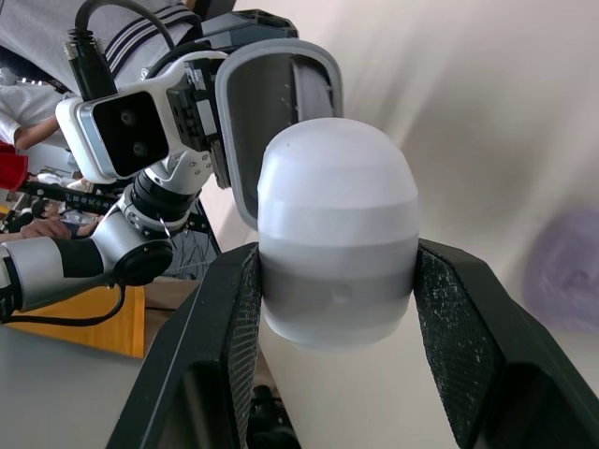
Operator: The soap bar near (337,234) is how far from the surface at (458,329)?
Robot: approx. 1.2 in
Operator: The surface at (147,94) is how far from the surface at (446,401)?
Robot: approx. 7.3 in
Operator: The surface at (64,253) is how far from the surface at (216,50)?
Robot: approx. 10.4 in
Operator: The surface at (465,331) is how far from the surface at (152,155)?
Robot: approx. 6.9 in
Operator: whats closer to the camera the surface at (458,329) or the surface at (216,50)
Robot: the surface at (458,329)
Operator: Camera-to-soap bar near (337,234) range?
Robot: approx. 3.3 in
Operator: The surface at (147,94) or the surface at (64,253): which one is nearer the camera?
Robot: the surface at (147,94)
